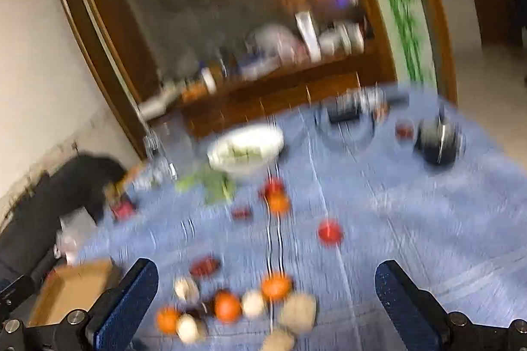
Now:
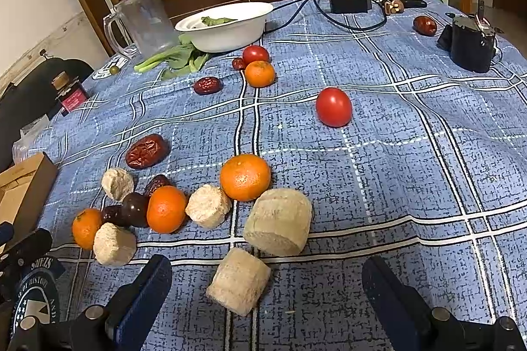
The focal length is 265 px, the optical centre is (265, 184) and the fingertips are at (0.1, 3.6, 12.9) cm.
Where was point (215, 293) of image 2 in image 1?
out of view
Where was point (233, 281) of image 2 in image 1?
[273, 345]
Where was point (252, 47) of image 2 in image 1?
[271, 176]
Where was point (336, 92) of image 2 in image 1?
[331, 220]
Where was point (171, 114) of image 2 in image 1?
[217, 238]
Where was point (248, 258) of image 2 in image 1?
[282, 333]
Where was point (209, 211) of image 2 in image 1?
[256, 308]
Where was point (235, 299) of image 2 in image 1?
out of view
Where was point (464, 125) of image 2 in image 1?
[421, 225]
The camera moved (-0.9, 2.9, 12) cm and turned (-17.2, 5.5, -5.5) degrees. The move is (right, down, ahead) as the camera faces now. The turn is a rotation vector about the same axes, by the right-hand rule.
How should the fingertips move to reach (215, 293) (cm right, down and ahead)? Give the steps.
Match in image 1: out of view, so can't triangulate
Depth by eye: about 12.5 cm
Right of the camera: about -2.6 cm
Down from the camera: about 5.5 cm
From the fingertips = (right, down, depth) - fingertips = (-2.6, 5.5, 12.5) - (0.1, 3.6, 12.9) = (-2.7, 1.9, -0.4) cm
If I closed now, would that point be between the fingertips? maybe
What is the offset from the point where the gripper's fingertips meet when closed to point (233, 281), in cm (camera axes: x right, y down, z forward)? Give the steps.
Match in image 1: (273, 345)
Lens distortion: too large to triangulate
Depth by eye: about 12.6 cm
Right of the camera: about -1.6 cm
Down from the camera: about 4.9 cm
From the fingertips = (right, down, depth) - fingertips = (-1.6, 4.9, 12.6) - (0.1, 3.6, 12.9) = (-1.7, 1.3, -0.3) cm
If I closed now, would that point be between the fingertips? maybe
